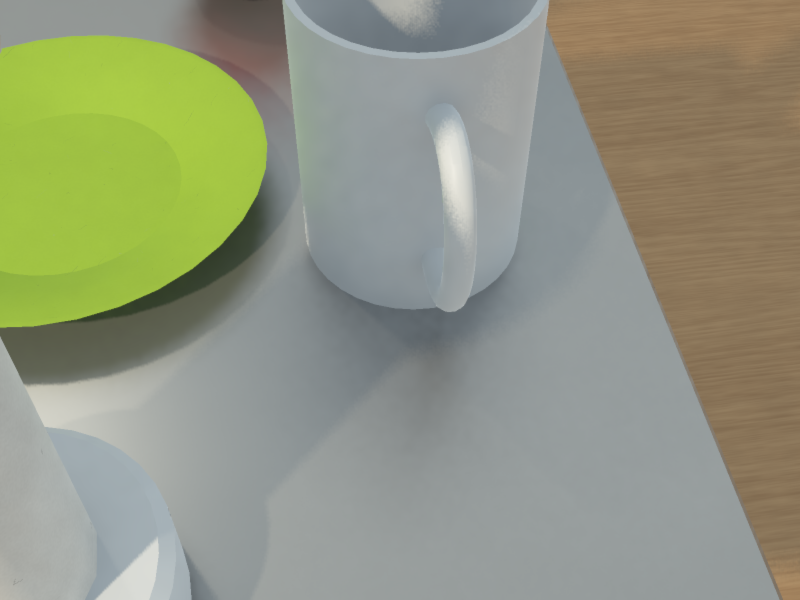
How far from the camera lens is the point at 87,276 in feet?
1.228

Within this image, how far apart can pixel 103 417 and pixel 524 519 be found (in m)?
0.146

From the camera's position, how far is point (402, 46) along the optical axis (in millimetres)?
382

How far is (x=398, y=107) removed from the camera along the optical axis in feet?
0.991

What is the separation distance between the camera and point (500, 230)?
36.3 centimetres

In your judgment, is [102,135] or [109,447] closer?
[109,447]

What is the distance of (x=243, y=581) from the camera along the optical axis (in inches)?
12.03

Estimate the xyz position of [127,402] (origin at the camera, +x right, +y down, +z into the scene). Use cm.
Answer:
(-9.4, 3.5, 34.8)

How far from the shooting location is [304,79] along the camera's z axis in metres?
0.317

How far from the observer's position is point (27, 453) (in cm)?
22.0

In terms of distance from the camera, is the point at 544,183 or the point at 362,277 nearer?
the point at 362,277

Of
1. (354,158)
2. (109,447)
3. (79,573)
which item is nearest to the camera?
(79,573)

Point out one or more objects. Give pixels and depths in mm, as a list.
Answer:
- mug [391, 147]: 314 mm

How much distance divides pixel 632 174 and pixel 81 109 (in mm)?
1047

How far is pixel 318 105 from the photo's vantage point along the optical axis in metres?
0.318

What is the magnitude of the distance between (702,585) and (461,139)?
6.02 inches

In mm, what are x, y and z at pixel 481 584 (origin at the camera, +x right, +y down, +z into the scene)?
(25, 86, 305)

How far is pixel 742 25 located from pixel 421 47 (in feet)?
4.510
